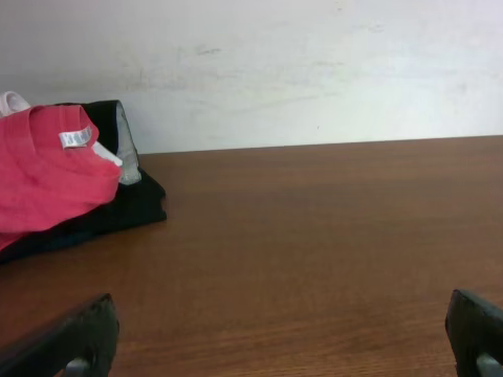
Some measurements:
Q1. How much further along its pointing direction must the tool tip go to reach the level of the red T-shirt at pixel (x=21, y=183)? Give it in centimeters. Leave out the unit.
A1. 23.7

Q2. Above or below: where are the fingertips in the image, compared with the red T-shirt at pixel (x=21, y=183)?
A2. below

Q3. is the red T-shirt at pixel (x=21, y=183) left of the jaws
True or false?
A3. true

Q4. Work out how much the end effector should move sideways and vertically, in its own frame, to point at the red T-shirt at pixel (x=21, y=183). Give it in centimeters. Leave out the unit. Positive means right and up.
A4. [-26.7, -7.3]

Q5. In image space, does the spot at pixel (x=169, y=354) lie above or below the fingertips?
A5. below

